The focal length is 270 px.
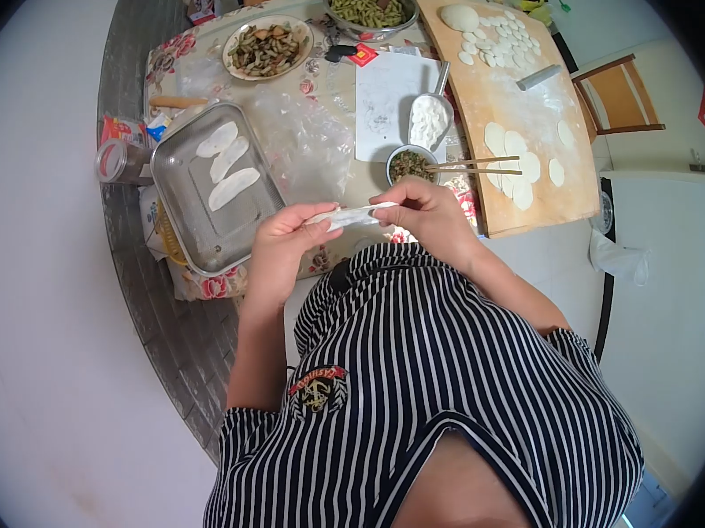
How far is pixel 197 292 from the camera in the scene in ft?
1.873

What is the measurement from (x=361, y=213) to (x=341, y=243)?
0.281 metres

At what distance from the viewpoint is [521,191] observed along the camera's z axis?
568 millimetres

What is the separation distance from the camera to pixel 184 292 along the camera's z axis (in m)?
0.569

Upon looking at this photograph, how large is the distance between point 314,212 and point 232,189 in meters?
0.256

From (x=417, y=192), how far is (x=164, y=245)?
49.6cm

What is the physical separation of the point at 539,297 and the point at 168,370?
2.290 feet

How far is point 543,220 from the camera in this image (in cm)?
60.0

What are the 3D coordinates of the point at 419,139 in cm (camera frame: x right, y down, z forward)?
(15.5, -28.3, 55.4)

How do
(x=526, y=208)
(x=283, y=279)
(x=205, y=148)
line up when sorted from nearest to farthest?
(x=283, y=279), (x=205, y=148), (x=526, y=208)

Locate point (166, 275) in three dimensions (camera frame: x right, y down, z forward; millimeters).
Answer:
(-455, 24, 551)

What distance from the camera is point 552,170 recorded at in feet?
1.846

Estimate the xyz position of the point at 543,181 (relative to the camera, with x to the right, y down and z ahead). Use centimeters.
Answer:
(51.8, -22.5, 57.1)

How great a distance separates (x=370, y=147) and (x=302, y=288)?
35.4 cm

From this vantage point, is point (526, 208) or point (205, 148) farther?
point (526, 208)

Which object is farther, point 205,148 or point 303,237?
point 205,148

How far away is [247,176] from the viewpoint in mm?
458

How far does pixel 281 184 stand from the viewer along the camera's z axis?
0.474 m

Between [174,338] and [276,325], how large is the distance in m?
0.401

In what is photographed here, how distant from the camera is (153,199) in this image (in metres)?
0.457

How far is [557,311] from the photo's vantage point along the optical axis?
0.298m

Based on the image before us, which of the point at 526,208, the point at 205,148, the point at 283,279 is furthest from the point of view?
the point at 526,208

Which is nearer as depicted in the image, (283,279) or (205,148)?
(283,279)
